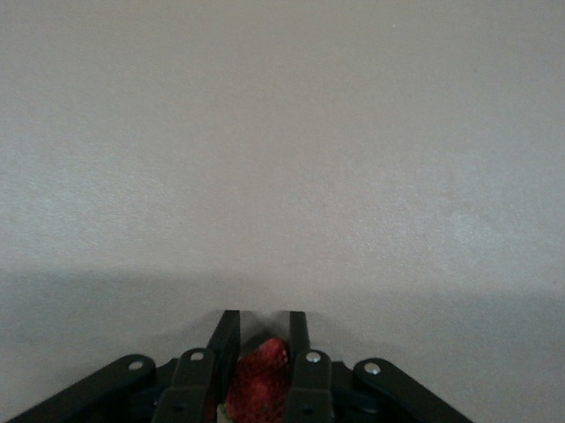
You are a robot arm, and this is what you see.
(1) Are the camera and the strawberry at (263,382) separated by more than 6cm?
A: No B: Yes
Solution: B
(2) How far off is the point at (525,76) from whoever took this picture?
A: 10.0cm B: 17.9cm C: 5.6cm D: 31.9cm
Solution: B
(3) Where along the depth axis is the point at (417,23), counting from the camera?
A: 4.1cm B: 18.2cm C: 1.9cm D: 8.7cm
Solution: B
